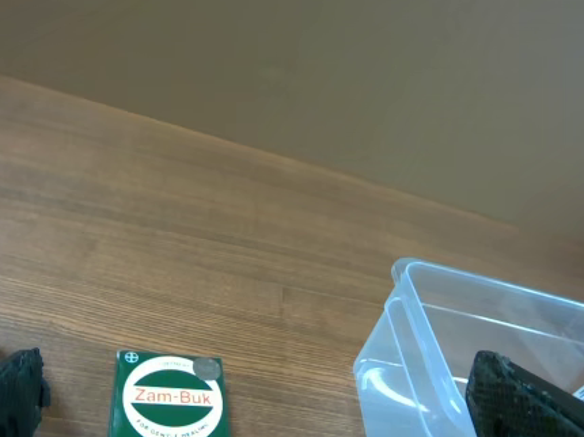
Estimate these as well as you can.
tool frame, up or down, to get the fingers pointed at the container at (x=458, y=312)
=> Down.
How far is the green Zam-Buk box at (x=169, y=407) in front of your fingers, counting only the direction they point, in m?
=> Approximately 0.097 meters.
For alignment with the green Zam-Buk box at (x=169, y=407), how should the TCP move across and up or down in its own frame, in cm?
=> Left: 4.9 centimeters / down: 12.5 centimeters.
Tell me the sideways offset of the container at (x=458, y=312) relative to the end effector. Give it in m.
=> Right: 0.144 meters.
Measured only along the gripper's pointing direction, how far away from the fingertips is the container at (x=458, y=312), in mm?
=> Approximately 185 millimeters.
